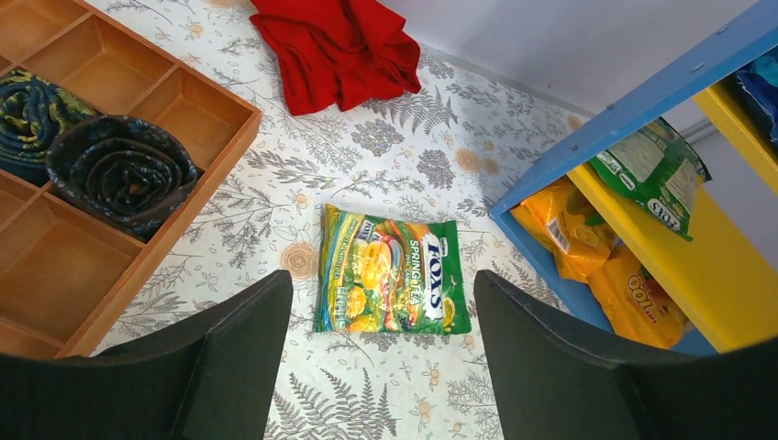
Question: how far do I still have to push forward to be even with the wooden tray at (55, 266)
I need it in millimeters.
Answer: about 95 mm

Question: Sideways move to line up with the wooden tray at (55, 266), please. I need it in millimeters.
Answer: 270 mm to the left

